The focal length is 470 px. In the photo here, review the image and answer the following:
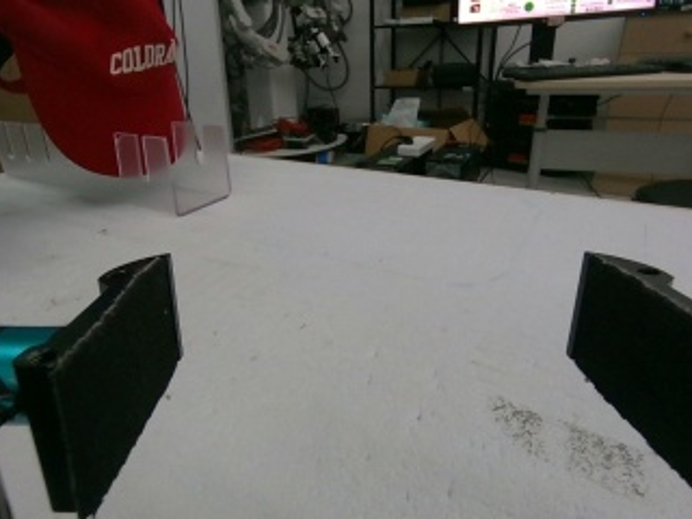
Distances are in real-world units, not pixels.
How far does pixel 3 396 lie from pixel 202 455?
4.72 inches

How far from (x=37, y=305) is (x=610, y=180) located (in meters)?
2.615

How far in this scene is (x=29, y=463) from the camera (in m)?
0.165

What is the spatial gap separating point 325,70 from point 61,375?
362.5cm

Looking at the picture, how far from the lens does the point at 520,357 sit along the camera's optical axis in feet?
0.717

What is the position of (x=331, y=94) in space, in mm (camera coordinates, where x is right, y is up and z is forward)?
(-106, 1222, 3465)

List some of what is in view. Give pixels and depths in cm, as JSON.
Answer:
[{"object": "cap", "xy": [85, 74], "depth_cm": 37.3}]

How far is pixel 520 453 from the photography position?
170 mm

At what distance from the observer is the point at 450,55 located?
10.284 feet

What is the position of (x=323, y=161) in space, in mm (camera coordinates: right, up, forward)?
(-157, 667, 3187)

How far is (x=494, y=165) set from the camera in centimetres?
296.9

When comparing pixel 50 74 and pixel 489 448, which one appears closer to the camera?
pixel 489 448

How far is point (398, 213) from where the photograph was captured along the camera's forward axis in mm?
396

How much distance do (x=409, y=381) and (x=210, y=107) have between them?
2.276m

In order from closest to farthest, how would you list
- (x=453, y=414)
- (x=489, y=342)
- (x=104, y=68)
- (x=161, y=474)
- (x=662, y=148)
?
(x=161, y=474)
(x=453, y=414)
(x=489, y=342)
(x=104, y=68)
(x=662, y=148)

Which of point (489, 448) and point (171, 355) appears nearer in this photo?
point (171, 355)

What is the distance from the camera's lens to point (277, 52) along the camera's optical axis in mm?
2941

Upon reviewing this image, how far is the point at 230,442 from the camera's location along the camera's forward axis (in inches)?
6.86
